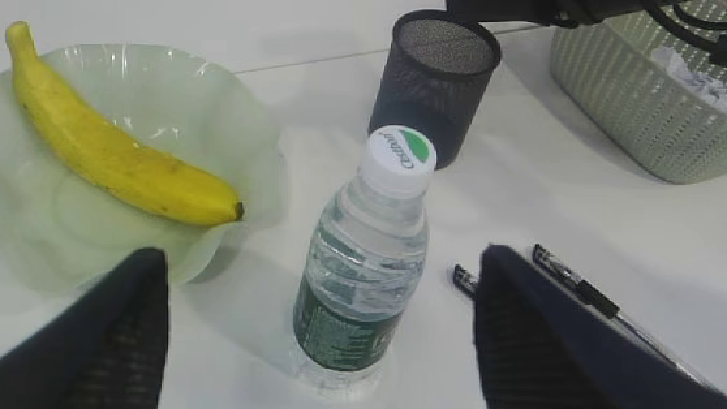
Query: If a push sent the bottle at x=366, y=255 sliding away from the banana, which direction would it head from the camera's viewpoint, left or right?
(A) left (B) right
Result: B
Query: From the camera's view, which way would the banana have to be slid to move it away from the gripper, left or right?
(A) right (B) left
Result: B
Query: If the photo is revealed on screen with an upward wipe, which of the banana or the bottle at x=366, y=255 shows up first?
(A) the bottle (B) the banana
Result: A
